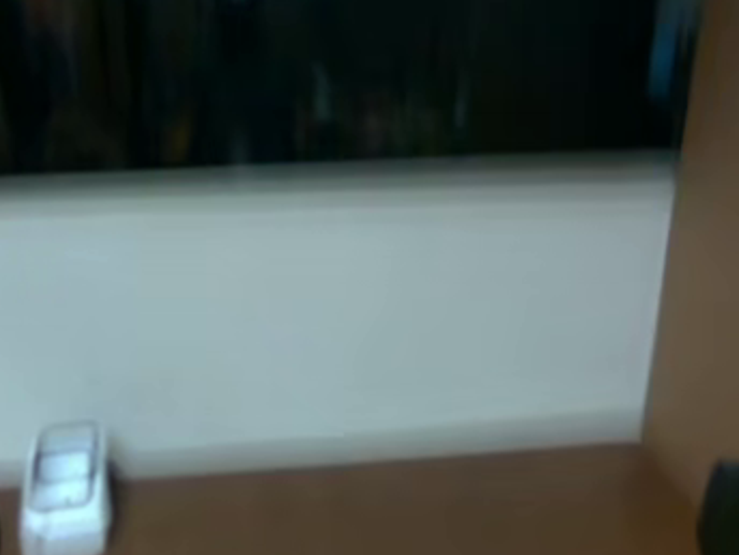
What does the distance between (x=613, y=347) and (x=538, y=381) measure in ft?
0.384

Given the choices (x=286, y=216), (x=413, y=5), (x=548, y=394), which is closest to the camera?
(x=413, y=5)

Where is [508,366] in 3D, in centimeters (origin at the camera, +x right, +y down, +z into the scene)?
(19.3, 12.5, 99.0)

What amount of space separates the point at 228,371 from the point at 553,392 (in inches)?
18.36

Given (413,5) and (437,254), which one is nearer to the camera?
(413,5)

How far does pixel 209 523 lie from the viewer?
0.831m

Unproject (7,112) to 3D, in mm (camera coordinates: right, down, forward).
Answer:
(-398, -180, 742)

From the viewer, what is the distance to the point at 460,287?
92.2 cm

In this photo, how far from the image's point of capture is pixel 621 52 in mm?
834

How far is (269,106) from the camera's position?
789 mm

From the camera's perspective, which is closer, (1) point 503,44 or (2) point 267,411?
(1) point 503,44

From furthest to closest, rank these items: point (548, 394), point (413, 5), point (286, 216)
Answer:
point (548, 394) → point (286, 216) → point (413, 5)

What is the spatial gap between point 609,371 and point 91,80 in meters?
0.790

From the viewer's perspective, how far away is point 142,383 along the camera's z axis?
0.892m

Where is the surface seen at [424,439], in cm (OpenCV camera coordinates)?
(7.7, 23.3, 100.9)

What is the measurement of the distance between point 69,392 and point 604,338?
730 mm

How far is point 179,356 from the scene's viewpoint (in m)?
0.886

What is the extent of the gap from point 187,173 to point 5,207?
0.208 m

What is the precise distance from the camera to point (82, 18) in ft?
2.363

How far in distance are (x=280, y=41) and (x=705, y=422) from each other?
68.6 centimetres

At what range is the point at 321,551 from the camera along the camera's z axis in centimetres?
79.4

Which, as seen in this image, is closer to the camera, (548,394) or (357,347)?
(357,347)

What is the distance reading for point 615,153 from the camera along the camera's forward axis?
2.910 ft
